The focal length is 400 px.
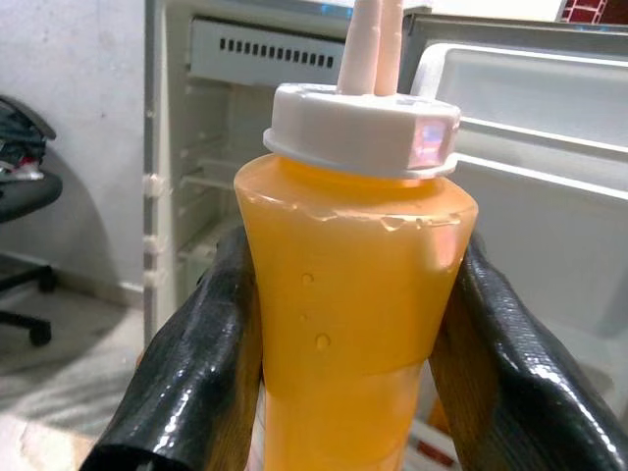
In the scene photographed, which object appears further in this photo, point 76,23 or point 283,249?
point 76,23

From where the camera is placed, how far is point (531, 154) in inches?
17.77

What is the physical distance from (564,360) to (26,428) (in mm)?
1262

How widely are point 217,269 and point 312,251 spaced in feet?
0.064

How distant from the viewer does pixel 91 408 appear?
1.042m

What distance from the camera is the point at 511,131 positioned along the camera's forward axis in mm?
455

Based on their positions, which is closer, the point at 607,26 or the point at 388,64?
the point at 388,64

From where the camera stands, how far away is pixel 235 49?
2.341 feet

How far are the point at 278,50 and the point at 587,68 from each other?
472mm

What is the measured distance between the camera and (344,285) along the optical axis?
0.065m

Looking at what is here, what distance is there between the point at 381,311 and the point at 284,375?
0.084 ft

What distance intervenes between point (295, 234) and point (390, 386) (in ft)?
0.126

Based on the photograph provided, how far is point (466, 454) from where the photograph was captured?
0.067 m

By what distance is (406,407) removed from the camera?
0.085 metres

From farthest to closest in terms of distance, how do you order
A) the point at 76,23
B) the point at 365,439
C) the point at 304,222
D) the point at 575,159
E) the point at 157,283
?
the point at 76,23, the point at 157,283, the point at 575,159, the point at 365,439, the point at 304,222

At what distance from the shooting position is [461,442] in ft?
0.228

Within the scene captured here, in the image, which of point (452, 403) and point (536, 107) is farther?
point (536, 107)

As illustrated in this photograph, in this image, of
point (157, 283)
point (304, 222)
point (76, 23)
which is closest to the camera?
point (304, 222)

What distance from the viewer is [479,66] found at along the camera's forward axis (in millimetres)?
505

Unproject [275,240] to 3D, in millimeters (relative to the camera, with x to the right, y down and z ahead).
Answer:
(-6, 2, 65)

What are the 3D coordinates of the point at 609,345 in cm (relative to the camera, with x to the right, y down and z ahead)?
(37.7, 14.6, 49.8)

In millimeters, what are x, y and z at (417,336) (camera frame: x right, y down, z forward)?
(19, 20, 73)

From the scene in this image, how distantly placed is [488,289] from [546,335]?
0.011 meters
